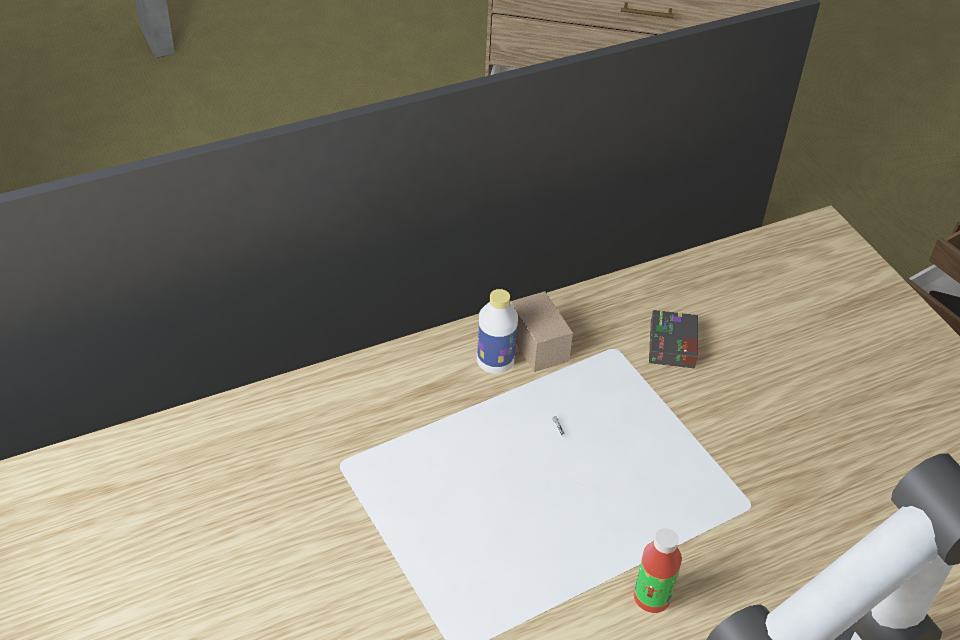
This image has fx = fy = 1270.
the box at [542, 332] depth (from camera) ... 198 cm
depth of the bottle at [497, 333] ... 194 cm
pixel [823, 627] observed depth ... 140 cm
nearer the camera, pixel [523, 340] or pixel [502, 280] ... pixel [523, 340]
